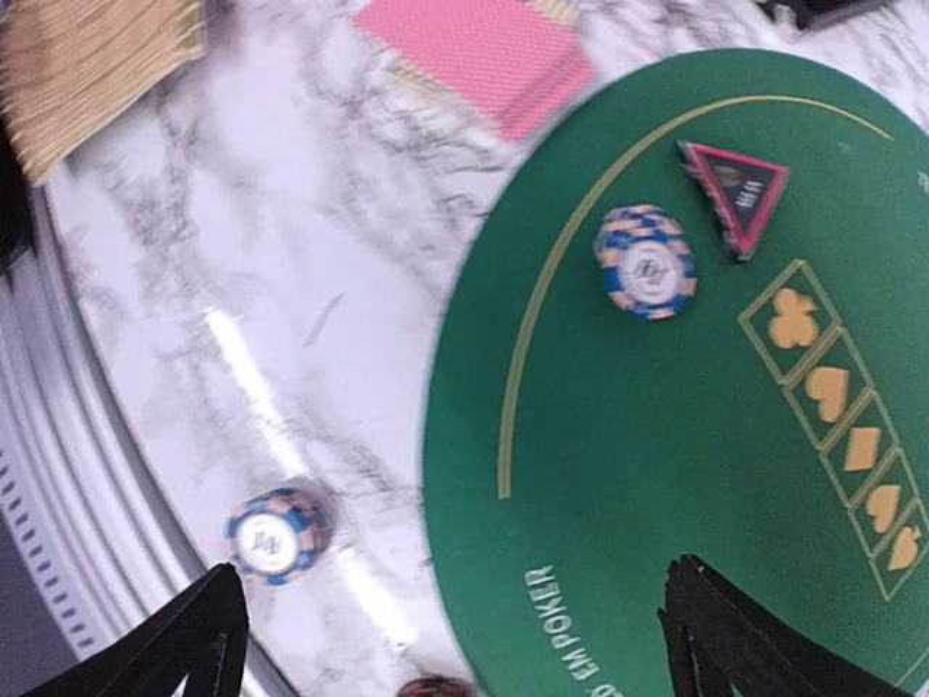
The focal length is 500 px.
Working up from the photo's lower edge, would the green felt at (662,446) be met later than the dark triangular marker at (743,188)?
no
Would the test x < width / 2 evaluate to true for the dark triangular marker at (743,188)?
no
